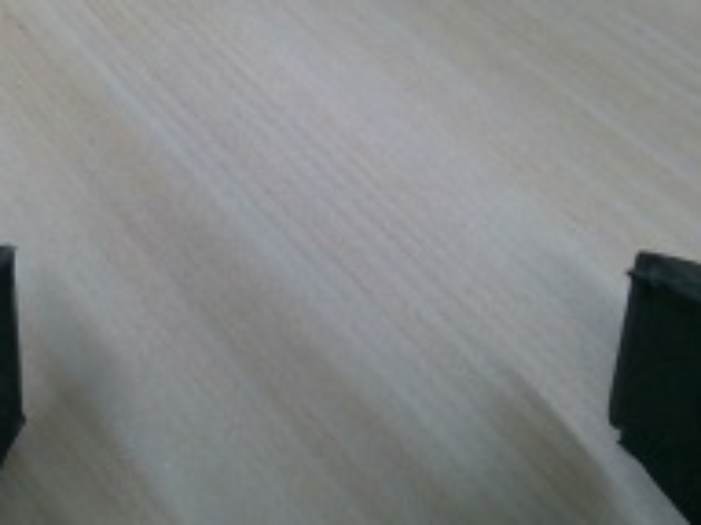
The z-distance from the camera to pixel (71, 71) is 0.127 m.
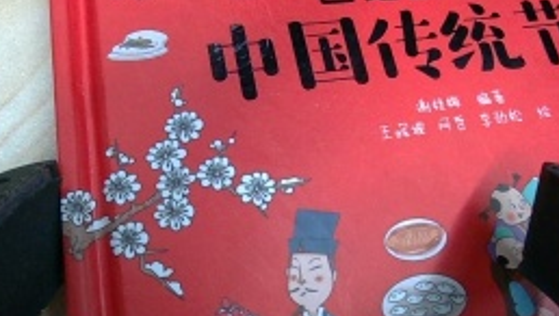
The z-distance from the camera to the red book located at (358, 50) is 0.099 m.
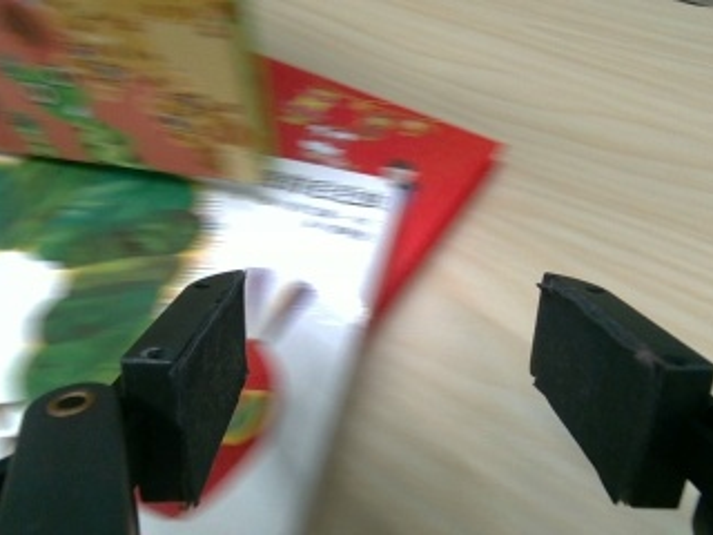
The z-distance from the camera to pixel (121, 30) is 0.121 m.
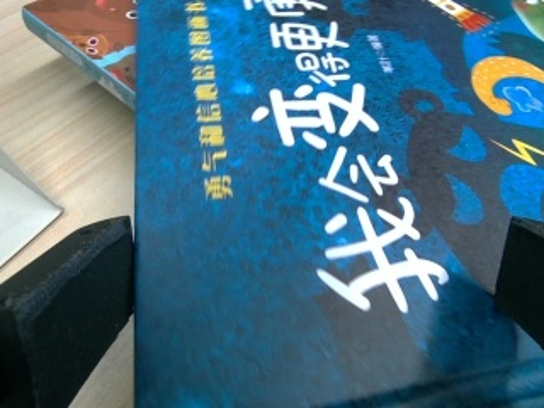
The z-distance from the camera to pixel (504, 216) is 0.096 m.
